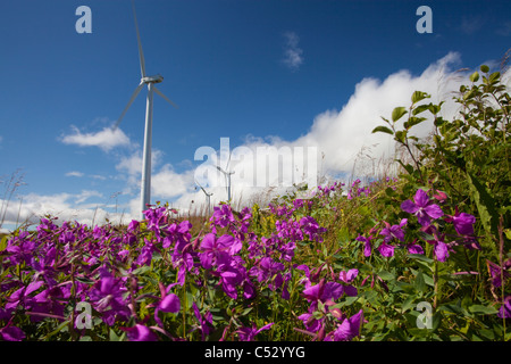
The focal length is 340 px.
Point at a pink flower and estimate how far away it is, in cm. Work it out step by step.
Location: (422, 208)
Edges: (405, 200), (441, 216)
Size in pixels = √((441 - 405)² + (216 - 200)²) = 39 px
Physical size ≈ 4.5 cm
Depth = focal length × physical size / size in pixels = 340 × 4.5 / 39 = 39.2 cm
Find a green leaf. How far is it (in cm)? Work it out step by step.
Location: (484, 205)
Edges: (470, 173), (496, 236)
Size in pixels = √((496 - 470)² + (236 - 173)²) = 68 px
Physical size ≈ 10.0 cm
Depth = focal length × physical size / size in pixels = 340 × 10.0 / 68 = 50.0 cm
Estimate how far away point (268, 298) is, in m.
0.463
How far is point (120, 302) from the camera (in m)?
0.313
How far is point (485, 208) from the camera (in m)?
0.506
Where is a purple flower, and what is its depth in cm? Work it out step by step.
Location: (109, 298)
Edges: (103, 275), (112, 324)
Size in pixels = √((112 - 103)² + (324 - 275)²) = 50 px
Physical size ≈ 4.5 cm
Depth = focal length × physical size / size in pixels = 340 × 4.5 / 50 = 30.6 cm
